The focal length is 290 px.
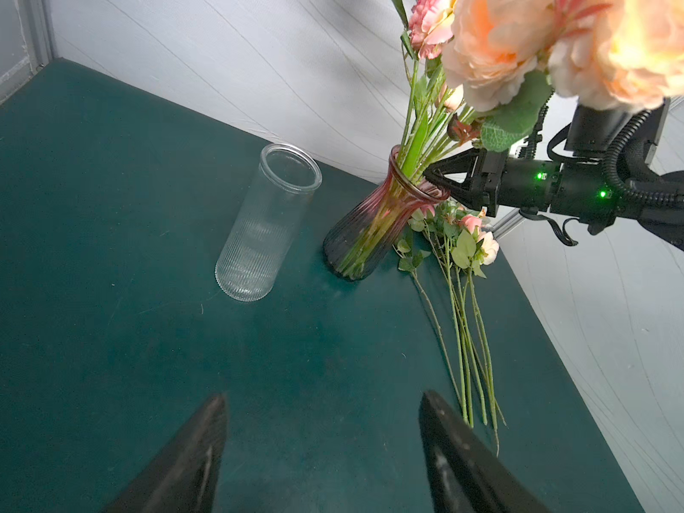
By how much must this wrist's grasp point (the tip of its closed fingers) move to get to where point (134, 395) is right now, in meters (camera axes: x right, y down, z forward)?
(-0.202, 0.083, 0.185)

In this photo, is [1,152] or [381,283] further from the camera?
[381,283]

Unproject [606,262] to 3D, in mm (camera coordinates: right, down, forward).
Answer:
(627, 12, 737)

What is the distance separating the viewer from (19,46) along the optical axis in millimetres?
400

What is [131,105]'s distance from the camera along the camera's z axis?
0.480 meters

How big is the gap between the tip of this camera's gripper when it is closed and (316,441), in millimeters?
299

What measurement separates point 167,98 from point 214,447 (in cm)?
62.8

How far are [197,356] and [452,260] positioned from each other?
1.926ft

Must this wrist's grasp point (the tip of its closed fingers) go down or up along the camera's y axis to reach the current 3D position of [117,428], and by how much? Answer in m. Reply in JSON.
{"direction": "down", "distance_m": 0.104}

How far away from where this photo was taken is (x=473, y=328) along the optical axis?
61.9 centimetres

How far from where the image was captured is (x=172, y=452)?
68mm

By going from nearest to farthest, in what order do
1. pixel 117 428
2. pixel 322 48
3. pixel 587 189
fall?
1. pixel 117 428
2. pixel 587 189
3. pixel 322 48

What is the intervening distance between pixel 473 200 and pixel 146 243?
16.89 inches

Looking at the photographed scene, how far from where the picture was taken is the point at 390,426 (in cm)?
40.7

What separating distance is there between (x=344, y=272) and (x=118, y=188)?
0.362 meters

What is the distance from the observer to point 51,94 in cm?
41.0

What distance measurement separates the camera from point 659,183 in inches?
11.32

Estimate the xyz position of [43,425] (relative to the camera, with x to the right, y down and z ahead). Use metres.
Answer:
(-0.262, 0.139, 0.237)

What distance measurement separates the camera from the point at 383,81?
55.8cm

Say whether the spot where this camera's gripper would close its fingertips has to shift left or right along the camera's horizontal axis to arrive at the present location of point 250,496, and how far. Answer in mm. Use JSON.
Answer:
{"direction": "left", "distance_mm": 84}

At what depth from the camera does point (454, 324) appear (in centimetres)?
57.4

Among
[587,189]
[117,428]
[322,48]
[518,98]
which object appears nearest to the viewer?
[518,98]

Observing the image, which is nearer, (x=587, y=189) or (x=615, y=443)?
(x=587, y=189)

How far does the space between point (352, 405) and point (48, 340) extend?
0.348 m

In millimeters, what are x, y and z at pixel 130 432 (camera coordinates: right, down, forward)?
(-202, 157, 265)

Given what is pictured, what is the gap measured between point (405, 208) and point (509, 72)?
25.9 centimetres
